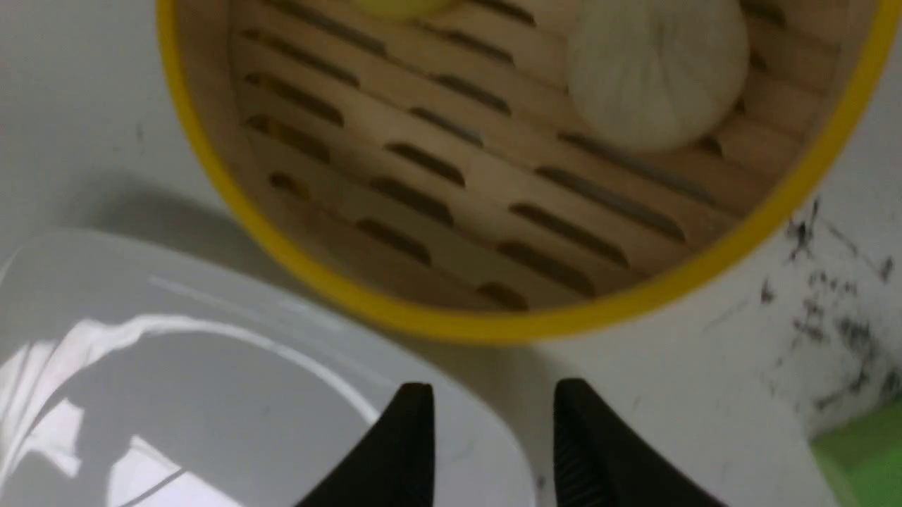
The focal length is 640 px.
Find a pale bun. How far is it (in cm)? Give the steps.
Position in the image: (655, 78)
Edge pixels: (567, 76), (745, 76)
Apparent span = 745 - 567 = 178 px
Actual span: about 5.6 cm
Depth = focal length * actual span / apparent span = 640 * 5.6 / 178 = 20.1 cm
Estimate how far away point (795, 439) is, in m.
0.22
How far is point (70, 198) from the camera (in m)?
0.30
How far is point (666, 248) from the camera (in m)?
0.20
